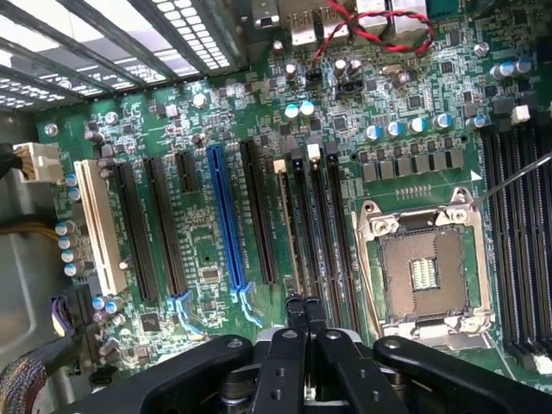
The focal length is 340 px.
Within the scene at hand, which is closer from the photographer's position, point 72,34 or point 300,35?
point 72,34

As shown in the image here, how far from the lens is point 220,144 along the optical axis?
21.3 centimetres

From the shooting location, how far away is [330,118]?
20.7 cm

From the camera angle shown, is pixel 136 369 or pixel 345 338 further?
pixel 136 369

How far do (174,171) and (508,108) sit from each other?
203mm

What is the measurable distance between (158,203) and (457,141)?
0.186 meters

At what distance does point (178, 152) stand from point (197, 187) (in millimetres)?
25

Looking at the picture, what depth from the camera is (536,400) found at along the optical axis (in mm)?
76

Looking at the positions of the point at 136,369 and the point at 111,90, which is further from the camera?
the point at 136,369

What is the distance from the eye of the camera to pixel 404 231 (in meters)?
0.209

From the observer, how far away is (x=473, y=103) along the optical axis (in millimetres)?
201

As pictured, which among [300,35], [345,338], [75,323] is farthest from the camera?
[75,323]

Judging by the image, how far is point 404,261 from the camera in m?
0.211

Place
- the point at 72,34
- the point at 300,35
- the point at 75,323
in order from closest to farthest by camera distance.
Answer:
the point at 72,34 → the point at 300,35 → the point at 75,323

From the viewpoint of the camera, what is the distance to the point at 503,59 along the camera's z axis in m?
0.198

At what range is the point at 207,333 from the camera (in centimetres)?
22.7

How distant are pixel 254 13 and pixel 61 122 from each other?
0.142m

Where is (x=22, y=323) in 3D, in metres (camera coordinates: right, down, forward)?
(-0.148, 0.066, 0.197)

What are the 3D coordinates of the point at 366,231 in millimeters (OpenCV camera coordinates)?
(56, 13, 211)

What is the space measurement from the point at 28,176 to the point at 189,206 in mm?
93

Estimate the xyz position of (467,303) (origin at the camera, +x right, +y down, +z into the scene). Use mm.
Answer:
(120, 58, 211)

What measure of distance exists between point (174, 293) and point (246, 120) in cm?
11.8

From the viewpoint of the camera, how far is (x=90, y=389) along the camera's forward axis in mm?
231
